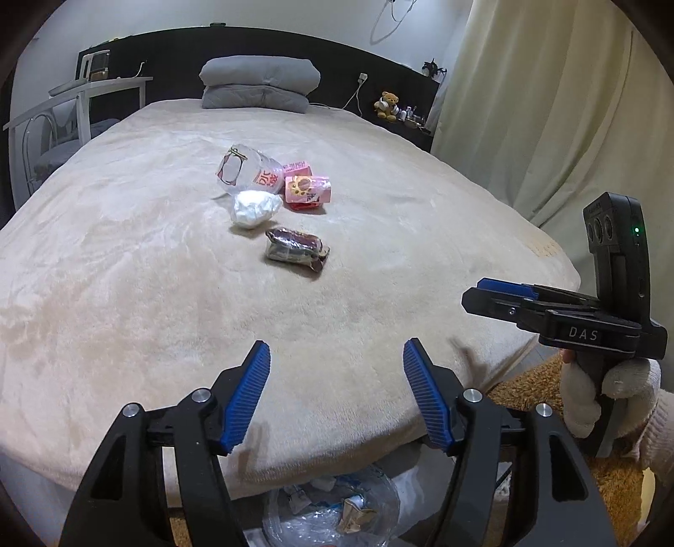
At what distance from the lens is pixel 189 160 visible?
0.39 m

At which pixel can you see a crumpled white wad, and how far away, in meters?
[255, 208], 0.258 meters

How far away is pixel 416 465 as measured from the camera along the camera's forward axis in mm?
543

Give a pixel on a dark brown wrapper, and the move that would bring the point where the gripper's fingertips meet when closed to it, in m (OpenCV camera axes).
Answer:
(297, 248), offset (-0.037, -0.064, 0.104)

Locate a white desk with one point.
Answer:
(80, 101)

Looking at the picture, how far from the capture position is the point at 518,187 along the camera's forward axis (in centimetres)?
120.7

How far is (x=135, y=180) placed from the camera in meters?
0.30

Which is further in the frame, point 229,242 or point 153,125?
point 153,125

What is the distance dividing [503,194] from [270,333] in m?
1.72

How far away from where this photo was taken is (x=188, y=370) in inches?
6.25

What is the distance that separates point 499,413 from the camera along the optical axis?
0.06 meters

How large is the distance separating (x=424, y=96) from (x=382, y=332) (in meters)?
2.53

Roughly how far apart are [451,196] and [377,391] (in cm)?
55.7

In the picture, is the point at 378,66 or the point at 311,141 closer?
the point at 311,141

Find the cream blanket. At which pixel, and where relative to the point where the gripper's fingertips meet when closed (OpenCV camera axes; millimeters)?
(127,261), offset (-193, -53, 49)

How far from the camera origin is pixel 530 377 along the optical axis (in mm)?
331

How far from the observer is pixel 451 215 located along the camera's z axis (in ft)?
1.59

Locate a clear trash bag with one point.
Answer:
(333, 509)

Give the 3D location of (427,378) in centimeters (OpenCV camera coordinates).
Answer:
(3.3, 3.6, 8.9)

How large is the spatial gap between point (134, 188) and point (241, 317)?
29.9 centimetres

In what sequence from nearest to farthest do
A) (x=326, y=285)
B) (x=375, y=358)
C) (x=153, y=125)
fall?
(x=375, y=358)
(x=326, y=285)
(x=153, y=125)

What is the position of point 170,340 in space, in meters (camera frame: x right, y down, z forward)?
(-0.127, 0.045, 0.164)
